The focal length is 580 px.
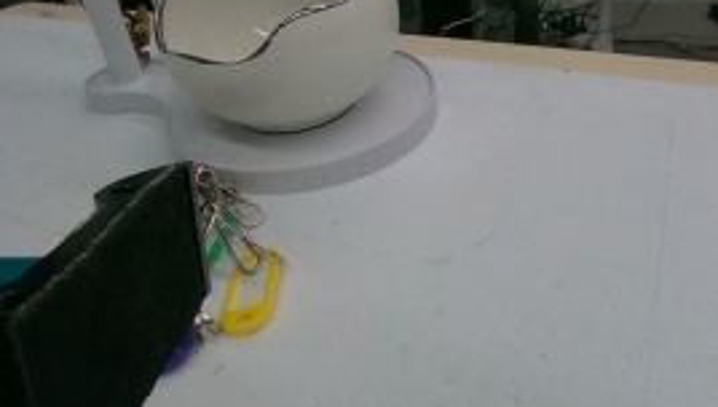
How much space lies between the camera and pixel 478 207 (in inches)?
11.08

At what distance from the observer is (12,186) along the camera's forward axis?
1.161 ft

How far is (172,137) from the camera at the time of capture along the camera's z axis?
349 millimetres

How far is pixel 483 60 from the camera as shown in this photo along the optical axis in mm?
434

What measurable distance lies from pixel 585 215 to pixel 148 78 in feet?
1.018

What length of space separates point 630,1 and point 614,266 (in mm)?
2263

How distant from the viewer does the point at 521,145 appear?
1.042 feet

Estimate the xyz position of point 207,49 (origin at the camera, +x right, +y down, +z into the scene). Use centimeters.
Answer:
(-9.0, -9.3, 35.4)

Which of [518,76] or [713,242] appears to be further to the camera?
[518,76]

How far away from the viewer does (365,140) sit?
31.7 cm

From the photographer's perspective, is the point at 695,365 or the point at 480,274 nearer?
the point at 695,365

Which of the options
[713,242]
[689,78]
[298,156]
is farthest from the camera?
[689,78]

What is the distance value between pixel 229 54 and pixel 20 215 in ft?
0.473

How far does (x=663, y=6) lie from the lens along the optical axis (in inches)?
81.52

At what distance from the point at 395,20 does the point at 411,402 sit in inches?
8.03

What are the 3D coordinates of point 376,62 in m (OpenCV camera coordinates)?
(0.010, -0.077, 0.312)

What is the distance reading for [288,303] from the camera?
250mm

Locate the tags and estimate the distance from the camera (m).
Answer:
(239,274), 0.266 m
